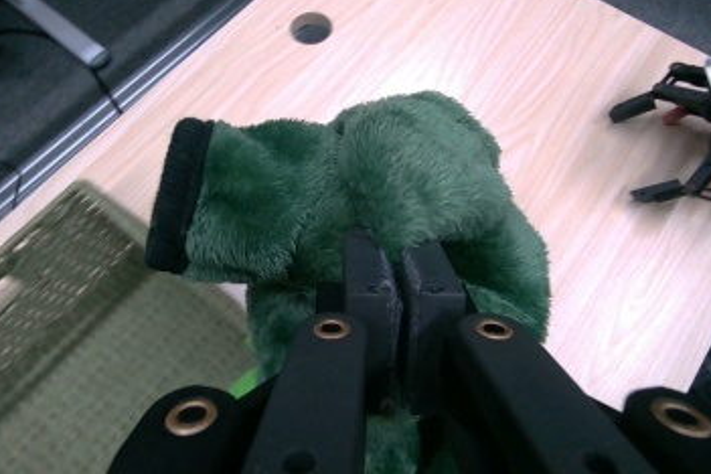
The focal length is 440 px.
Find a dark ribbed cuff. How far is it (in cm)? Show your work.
Position in the image: (177, 195)
Edges: (158, 191), (198, 198)
Size in pixels = sqrt((198 - 158)**2 + (198 - 191)**2) = 41 px
Physical size ~ 1.0 cm
Distance from the camera = focal length * physical size / size in pixels = 440 * 1.0 / 41 = 10.7 cm
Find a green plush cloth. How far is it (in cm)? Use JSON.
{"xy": [272, 185], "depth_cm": 11.8}
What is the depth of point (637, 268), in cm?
41.3
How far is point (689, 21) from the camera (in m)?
1.37
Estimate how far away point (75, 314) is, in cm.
40.3
